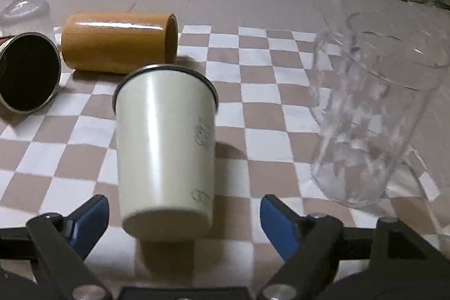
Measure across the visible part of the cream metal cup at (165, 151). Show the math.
Physical span ≈ 9.3 cm
Edges: (165, 65), (165, 242)
Span in the image = 242 - 65 = 177 px
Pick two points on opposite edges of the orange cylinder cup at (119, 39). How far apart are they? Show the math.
Physical span ≈ 6.8 cm
Edges: (119, 12), (119, 74)
Span in the image = 74 - 12 = 62 px
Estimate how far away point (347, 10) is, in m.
0.75
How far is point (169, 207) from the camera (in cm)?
13.5
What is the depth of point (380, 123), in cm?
17.7
